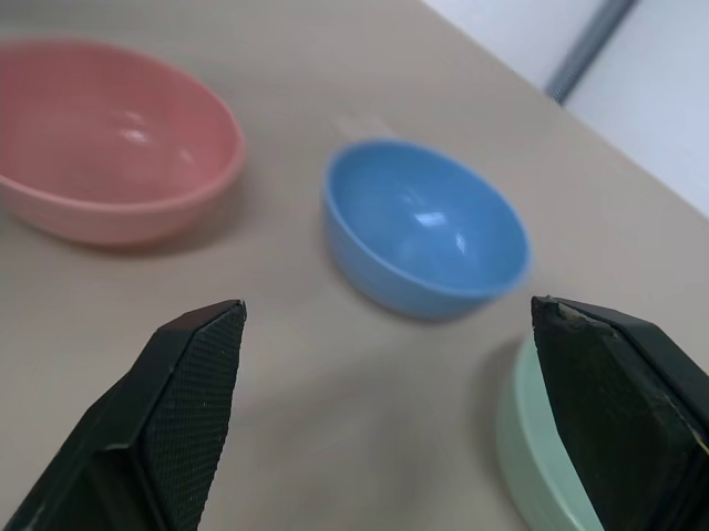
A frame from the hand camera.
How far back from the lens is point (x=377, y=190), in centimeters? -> around 30.2 centimeters
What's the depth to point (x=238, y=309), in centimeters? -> around 9.9 centimeters
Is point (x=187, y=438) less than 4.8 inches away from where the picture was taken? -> yep
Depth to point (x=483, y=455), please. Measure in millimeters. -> around 229 millimeters
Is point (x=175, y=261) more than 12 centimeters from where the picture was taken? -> yep
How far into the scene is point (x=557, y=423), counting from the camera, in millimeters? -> around 88 millimeters
